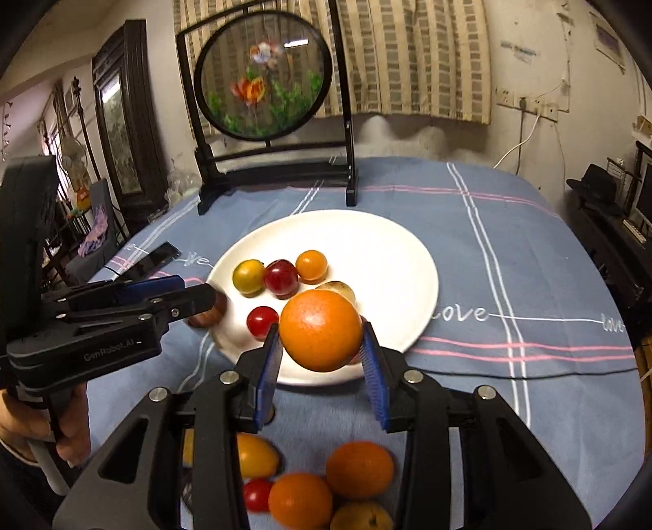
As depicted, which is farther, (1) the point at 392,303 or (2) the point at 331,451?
(1) the point at 392,303

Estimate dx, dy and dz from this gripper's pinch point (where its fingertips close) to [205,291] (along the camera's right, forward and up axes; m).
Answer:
(-0.080, 0.026, 0.020)

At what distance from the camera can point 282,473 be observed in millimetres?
139

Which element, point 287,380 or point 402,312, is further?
point 402,312

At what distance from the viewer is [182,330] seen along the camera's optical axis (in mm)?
260

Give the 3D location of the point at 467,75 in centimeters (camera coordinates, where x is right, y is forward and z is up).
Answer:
(53.4, 60.5, 70.3)

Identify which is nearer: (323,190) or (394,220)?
(394,220)

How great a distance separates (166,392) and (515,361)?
0.842 ft

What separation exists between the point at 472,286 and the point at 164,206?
1574mm

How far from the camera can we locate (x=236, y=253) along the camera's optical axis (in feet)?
1.05

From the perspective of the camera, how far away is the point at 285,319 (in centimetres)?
10.7

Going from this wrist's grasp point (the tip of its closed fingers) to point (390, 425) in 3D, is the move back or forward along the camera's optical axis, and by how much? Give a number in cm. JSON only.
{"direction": "back", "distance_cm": 6.8}

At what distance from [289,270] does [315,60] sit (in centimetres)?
38.7

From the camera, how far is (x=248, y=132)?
18.14 inches

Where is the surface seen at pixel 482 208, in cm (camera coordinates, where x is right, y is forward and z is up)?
(27.3, 35.9, 9.9)

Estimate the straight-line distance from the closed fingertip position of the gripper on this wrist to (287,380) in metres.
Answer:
0.07

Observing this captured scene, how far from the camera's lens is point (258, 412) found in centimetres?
6.3

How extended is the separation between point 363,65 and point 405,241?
0.91 meters

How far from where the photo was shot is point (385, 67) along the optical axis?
2.311ft

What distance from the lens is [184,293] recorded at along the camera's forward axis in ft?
0.46

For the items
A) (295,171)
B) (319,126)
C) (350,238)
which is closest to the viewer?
(350,238)

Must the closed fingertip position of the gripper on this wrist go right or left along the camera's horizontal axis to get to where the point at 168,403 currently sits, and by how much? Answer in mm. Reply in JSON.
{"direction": "left", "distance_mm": 48}

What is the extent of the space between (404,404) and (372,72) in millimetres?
1098

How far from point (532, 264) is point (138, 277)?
60.6 centimetres

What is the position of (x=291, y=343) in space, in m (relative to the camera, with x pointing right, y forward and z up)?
(-0.013, 0.102, -0.032)

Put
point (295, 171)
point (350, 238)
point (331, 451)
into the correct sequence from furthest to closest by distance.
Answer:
point (295, 171)
point (350, 238)
point (331, 451)

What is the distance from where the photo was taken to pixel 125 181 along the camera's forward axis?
1.29 m
